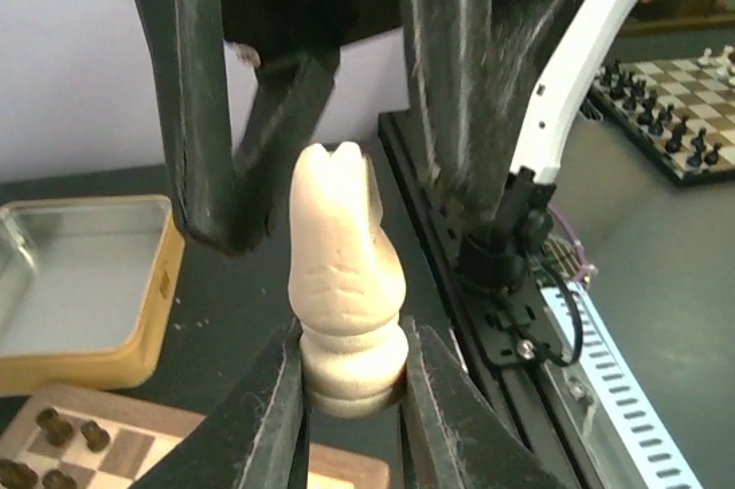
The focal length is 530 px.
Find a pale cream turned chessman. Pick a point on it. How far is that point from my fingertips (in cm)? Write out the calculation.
Where the fingertips would meet: at (356, 354), depth: about 9.6 cm
Pale cream turned chessman: at (346, 282), depth: about 7.1 cm
Forward = object depth - fingertip depth = 7.1 - 9.6 = -2.5 cm
Right of the fingertips: about -0.2 cm
Down from the fingertips: about -1.8 cm
Distance = sqrt(forward^2 + right^2 + down^2) = sqrt((-2.5)^2 + (-0.2)^2 + (-1.8)^2) = 3.1 cm
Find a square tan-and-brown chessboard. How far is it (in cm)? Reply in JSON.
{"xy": [145, 430], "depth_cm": 39.1}
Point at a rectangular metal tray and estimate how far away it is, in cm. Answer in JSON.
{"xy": [65, 280], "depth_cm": 53.6}
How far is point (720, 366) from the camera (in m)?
0.453
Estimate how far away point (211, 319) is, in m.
0.497
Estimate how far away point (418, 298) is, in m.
0.513
